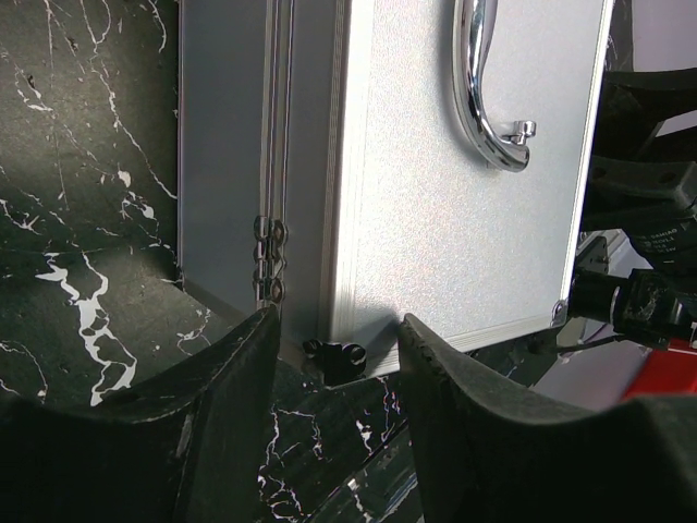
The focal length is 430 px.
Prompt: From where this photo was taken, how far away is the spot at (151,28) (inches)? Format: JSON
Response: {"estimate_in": 9}

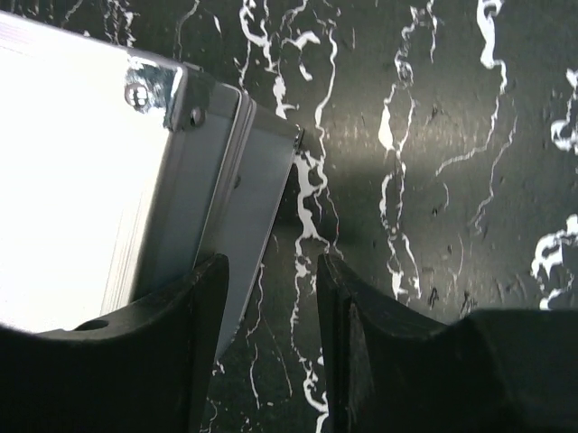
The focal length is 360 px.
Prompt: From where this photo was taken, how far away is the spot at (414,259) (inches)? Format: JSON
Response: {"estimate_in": 9}

